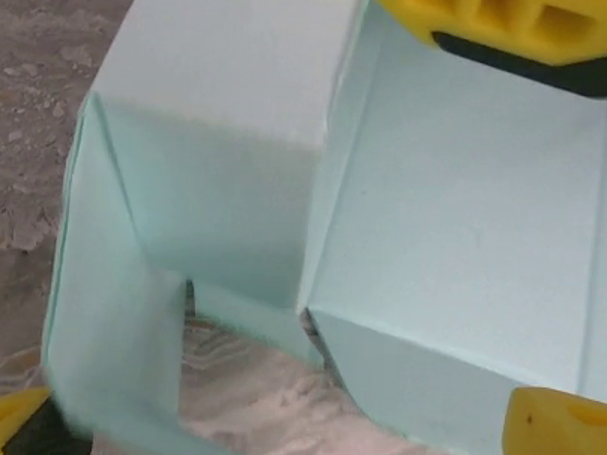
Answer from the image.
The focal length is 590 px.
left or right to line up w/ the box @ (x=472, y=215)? Right.
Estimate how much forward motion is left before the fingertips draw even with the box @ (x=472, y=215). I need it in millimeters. About 128 millimeters.
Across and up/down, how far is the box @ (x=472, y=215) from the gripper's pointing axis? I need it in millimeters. Right 68 millimeters, then down 29 millimeters.
